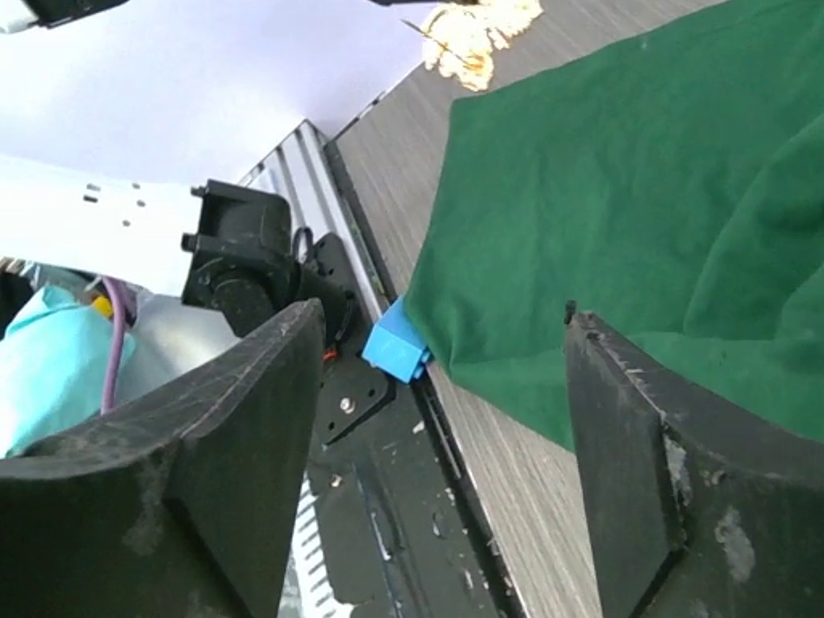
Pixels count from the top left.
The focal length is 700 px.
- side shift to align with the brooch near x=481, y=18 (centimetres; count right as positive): +1
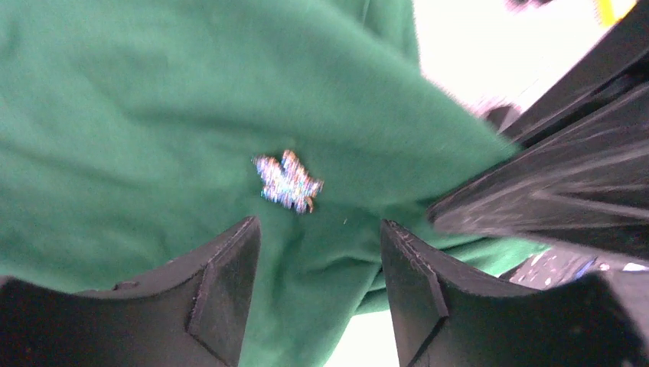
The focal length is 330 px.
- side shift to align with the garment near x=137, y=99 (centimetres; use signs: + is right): -10
